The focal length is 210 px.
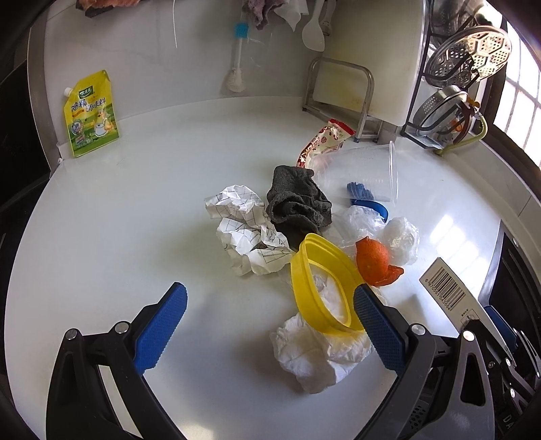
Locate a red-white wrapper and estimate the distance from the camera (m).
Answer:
(324, 138), 0.241 m

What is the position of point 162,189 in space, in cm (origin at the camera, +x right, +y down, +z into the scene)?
(-13.5, -4.6, 23.2)

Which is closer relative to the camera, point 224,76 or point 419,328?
point 419,328

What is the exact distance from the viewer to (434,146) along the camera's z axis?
368 mm

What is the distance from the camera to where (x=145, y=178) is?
0.247 m

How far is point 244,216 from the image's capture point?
149 mm

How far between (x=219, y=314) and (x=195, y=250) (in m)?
0.064

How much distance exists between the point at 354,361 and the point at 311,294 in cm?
5.6

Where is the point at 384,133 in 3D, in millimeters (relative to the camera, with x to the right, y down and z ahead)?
(267, -218, 397)

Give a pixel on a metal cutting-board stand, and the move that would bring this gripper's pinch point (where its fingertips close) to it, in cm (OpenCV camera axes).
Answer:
[370,91], offset (19.6, -30.0, 18.0)

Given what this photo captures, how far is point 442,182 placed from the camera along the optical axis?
350 mm

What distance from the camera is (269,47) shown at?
36.2cm

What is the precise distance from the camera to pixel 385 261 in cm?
14.5

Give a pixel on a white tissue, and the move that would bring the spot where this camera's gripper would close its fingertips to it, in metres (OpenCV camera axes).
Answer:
[314, 355], offset (0.027, 0.045, -0.022)

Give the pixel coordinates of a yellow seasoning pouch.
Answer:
(91, 114)

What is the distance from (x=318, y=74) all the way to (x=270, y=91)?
5.48 inches

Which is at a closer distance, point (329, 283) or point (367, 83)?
point (329, 283)

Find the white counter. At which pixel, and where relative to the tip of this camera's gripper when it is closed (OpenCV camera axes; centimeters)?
(135, 210), offset (-15.8, -5.3, 7.3)

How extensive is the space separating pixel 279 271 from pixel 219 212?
7.1cm

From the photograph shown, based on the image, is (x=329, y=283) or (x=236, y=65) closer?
(x=329, y=283)

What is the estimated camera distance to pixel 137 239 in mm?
177

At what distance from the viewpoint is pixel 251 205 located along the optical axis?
0.150 m

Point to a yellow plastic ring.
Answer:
(321, 284)
